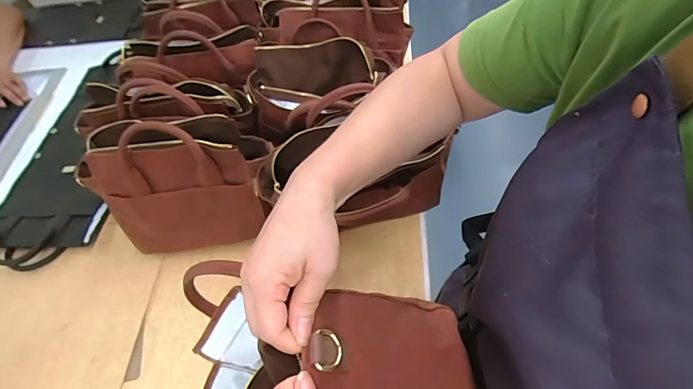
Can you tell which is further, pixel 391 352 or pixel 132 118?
pixel 132 118

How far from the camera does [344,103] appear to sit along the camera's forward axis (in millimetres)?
500

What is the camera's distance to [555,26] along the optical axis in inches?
9.28

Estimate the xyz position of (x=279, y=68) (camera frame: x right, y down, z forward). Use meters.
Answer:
(-0.119, -0.223, 0.670)

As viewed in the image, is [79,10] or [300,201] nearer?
[300,201]

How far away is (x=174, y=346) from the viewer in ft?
1.878

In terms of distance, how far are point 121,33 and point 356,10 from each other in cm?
75.5

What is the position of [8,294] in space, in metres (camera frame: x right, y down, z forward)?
(-0.571, 0.169, 0.639)

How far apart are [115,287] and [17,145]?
500 mm

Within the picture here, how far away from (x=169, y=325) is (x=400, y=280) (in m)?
0.367

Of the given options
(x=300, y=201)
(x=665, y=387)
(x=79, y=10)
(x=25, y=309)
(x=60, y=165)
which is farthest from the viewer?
(x=79, y=10)

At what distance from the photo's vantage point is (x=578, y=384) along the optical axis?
0.190m

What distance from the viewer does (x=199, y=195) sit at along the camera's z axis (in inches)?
21.76

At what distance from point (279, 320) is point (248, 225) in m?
0.344

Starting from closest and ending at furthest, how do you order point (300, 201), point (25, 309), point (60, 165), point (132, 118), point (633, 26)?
point (633, 26) < point (300, 201) < point (132, 118) < point (25, 309) < point (60, 165)

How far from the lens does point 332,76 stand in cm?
70.1

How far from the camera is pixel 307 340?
10.57 inches

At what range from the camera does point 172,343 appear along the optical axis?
1.890 ft

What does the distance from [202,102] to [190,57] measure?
0.123m

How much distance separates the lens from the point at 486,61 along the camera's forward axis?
286 mm

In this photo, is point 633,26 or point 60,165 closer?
point 633,26

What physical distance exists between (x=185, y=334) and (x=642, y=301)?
1.919 ft

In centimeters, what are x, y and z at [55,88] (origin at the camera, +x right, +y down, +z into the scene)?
(-72.6, -26.4, 94.1)
